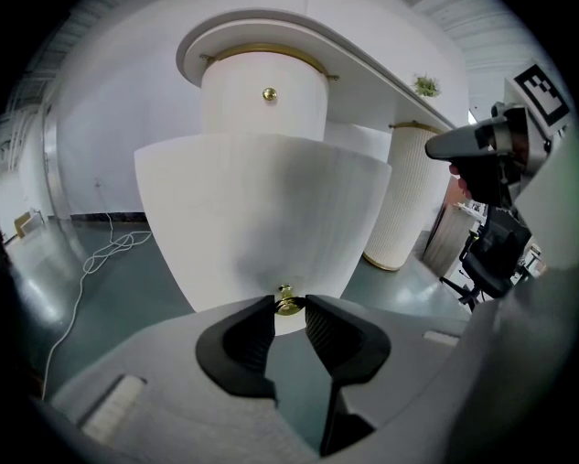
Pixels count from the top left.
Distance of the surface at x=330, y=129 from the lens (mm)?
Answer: Maybe 690 millimetres.
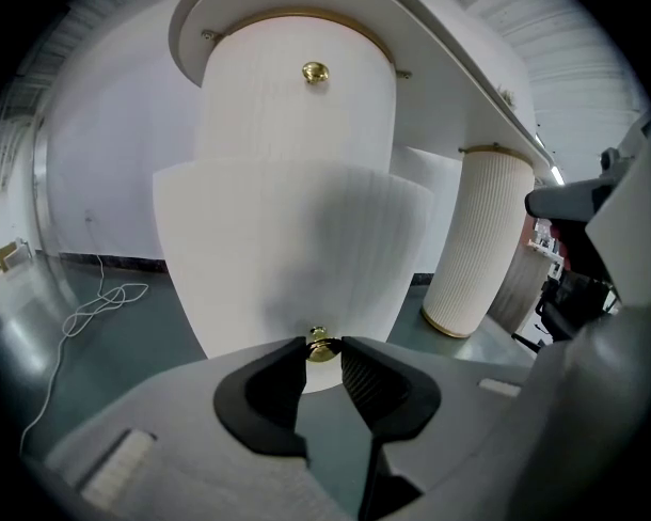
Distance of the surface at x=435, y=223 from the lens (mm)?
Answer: Maybe 799 millimetres.
